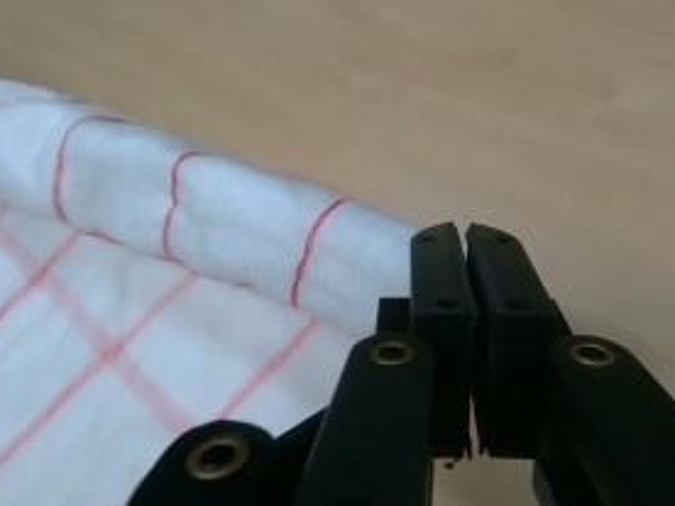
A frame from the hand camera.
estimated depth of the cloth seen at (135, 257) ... 20.0 centimetres.
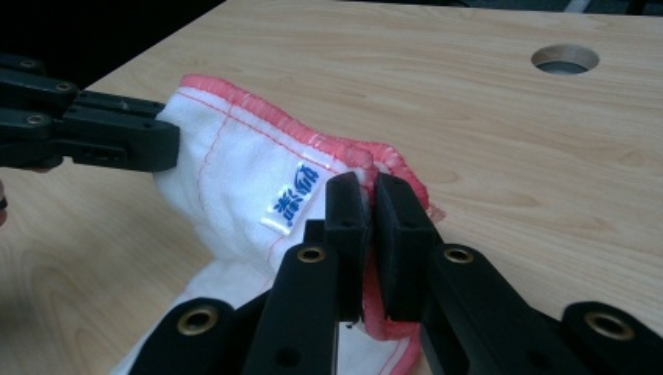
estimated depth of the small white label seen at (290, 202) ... 11.7 centimetres.
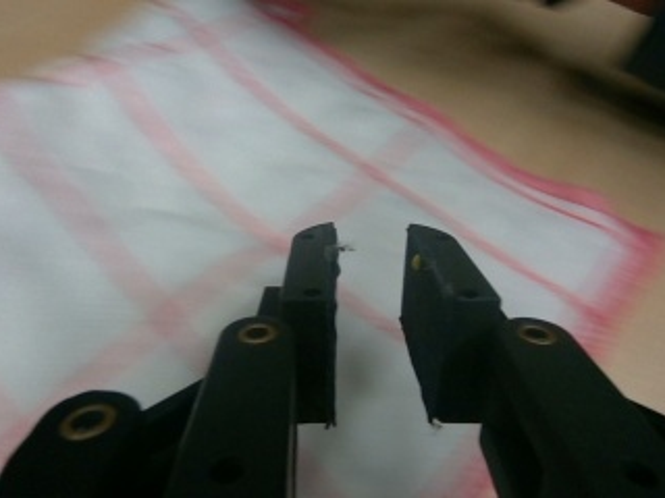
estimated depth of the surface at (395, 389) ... 13.1 centimetres.
